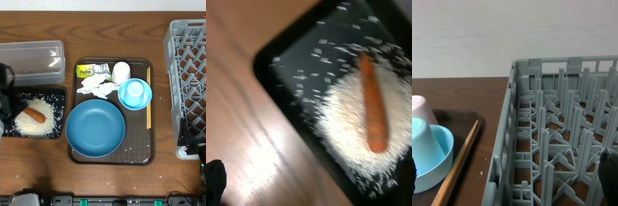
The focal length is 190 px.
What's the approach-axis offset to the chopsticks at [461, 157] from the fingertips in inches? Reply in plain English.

The along-axis distance from the fingertips to the chopsticks at [461, 157] works out to 6 inches.

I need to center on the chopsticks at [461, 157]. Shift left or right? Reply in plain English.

Relative to the gripper, the chopsticks at [461, 157] is on the left.

